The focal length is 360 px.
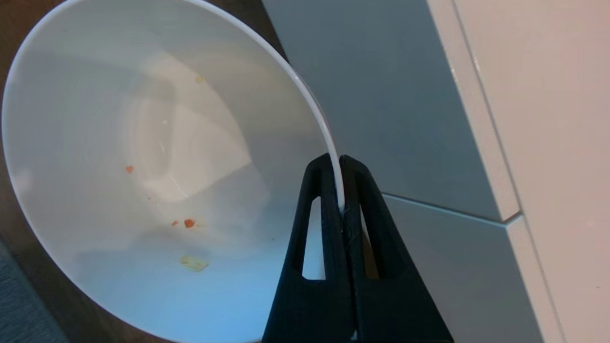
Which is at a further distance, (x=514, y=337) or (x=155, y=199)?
(x=514, y=337)

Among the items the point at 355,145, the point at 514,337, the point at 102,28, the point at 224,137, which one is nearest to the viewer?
the point at 102,28

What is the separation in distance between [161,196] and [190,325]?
0.065 metres

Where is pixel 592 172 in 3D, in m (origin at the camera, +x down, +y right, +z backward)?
(0.001, 0.270, -0.336)

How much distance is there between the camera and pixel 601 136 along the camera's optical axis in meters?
0.341

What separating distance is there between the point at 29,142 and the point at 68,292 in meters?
0.521

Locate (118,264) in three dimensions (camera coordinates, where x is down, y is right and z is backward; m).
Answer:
(0.043, -0.087, -0.167)

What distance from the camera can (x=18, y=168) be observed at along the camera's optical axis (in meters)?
0.144

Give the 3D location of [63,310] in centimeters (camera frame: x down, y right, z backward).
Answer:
(21.3, -36.9, -54.9)

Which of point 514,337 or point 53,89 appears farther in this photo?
point 514,337

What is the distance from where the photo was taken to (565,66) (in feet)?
1.051

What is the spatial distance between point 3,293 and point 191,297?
1.747ft

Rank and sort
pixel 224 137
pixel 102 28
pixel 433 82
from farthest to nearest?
1. pixel 433 82
2. pixel 224 137
3. pixel 102 28

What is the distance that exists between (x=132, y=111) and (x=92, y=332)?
549 millimetres

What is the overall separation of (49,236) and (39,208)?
13 millimetres

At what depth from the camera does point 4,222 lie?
1.717 feet

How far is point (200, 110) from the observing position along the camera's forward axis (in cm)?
16.9

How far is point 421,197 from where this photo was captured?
370 mm

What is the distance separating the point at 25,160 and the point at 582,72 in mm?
418

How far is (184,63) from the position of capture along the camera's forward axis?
153mm

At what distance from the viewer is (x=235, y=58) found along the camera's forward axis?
0.479ft

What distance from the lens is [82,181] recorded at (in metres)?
0.162

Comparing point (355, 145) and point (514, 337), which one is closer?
point (514, 337)
